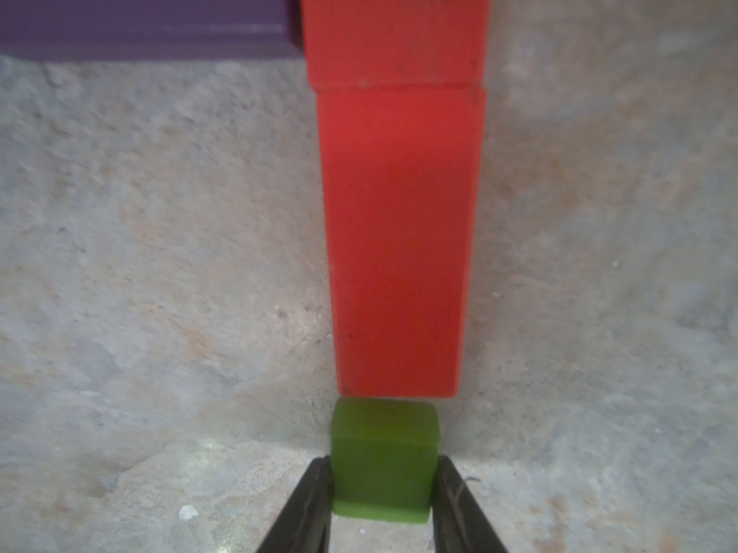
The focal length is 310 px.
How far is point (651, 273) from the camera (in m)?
0.077
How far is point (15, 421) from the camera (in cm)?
11.3
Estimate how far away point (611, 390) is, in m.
0.090
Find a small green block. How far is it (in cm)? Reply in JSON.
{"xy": [384, 460], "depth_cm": 8.5}
